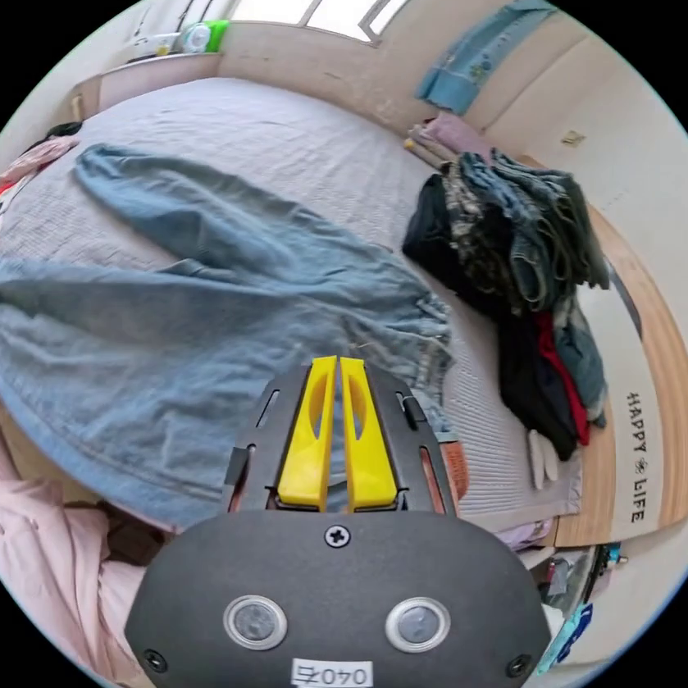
The spot at (489, 350) has a depth from the camera of 55 centimeters.
From the viewpoint of this photo, the spot at (204, 487) is 18 centimeters away.
The z-distance from the camera to the spot at (509, 227) is 35 centimeters.
As for the spot at (389, 457) and the spot at (191, 480), the farther away is the spot at (191, 480).
The camera sees the spot at (412, 342) at a depth of 35 centimeters.
The spot at (170, 321) has a depth from the camera of 23 centimeters.
